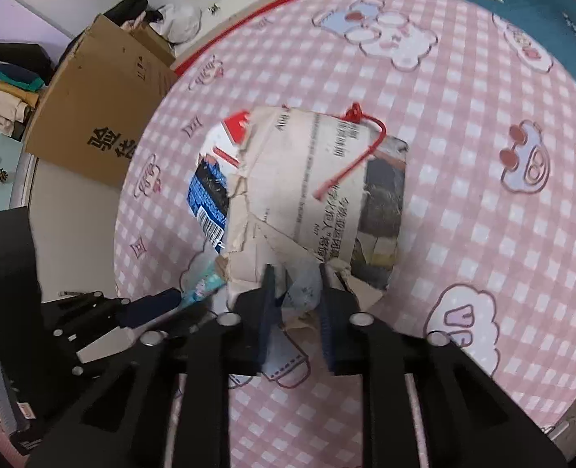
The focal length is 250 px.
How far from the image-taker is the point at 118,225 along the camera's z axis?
26.6 cm

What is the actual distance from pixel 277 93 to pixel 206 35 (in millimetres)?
960

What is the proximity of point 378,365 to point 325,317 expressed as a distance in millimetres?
30

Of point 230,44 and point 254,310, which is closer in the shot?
point 254,310

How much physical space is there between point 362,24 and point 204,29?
3.300ft

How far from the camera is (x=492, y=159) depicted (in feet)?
0.418

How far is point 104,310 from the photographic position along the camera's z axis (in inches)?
5.56

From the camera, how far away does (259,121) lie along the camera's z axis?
0.151 metres

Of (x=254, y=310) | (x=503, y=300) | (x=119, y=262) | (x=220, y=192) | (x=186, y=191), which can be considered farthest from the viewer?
(x=119, y=262)

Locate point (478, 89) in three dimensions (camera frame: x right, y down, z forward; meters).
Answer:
(0.151, -0.110, 0.133)

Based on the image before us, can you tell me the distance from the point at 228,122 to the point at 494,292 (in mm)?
238

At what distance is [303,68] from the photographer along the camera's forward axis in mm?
194

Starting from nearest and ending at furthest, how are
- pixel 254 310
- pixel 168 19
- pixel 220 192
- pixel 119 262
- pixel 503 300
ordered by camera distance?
pixel 254 310 < pixel 503 300 < pixel 220 192 < pixel 119 262 < pixel 168 19

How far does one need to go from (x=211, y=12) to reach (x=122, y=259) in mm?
1209

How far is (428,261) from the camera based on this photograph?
0.460ft

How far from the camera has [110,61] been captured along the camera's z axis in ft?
1.476

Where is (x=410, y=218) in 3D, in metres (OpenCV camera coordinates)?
(0.078, -0.009, 0.148)

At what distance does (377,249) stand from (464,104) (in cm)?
13.1

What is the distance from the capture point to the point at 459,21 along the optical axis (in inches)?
5.38

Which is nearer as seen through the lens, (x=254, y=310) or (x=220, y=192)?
(x=254, y=310)

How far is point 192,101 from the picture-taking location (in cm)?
24.5

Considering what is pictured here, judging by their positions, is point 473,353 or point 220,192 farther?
point 220,192

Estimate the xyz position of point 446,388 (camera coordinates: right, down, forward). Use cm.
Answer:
(3.9, 4.1, 4.6)
